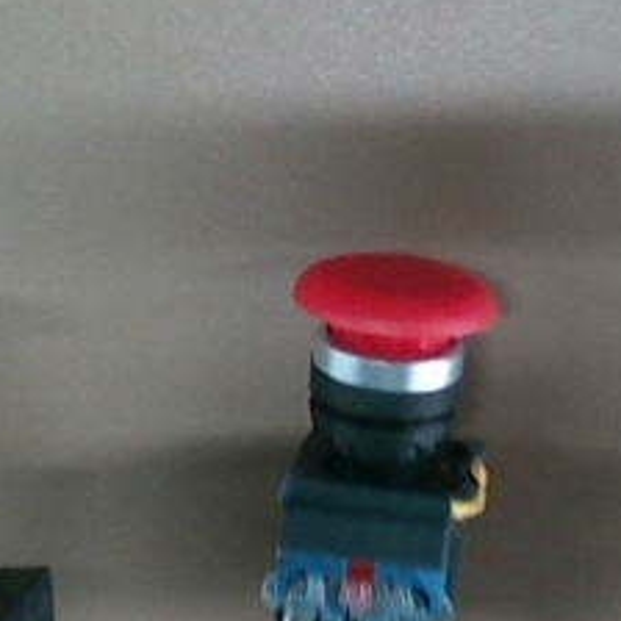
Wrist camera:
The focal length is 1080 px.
- How far back from the lens is the red cap?
1: 208.9 cm
2: 95.2 cm
3: 43.4 cm
4: 19.8 cm
- 4
- How long does the red cap measure from end to end?
1: 12.6 cm
2: 22.8 cm
3: 6.9 cm
4: 3.8 cm
- 4
